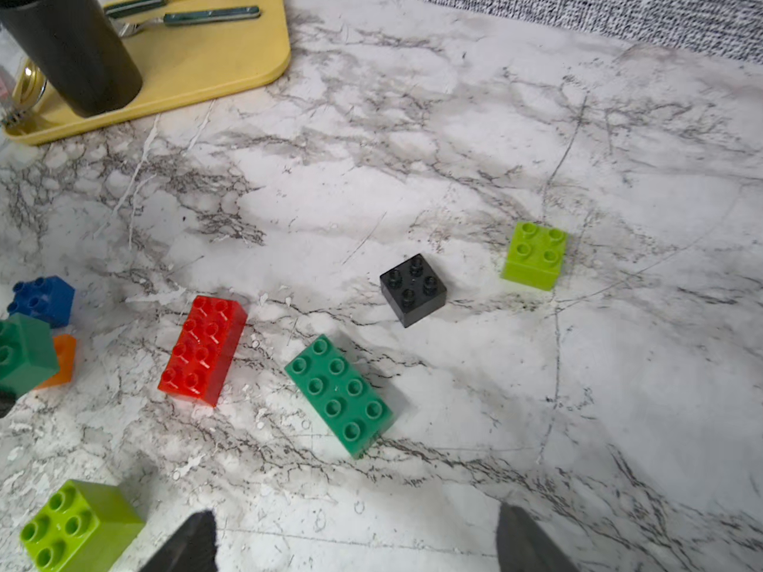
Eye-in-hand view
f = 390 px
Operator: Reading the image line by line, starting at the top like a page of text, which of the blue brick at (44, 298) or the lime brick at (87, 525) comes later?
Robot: the lime brick
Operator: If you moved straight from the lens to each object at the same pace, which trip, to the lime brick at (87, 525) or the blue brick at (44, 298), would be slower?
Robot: the blue brick
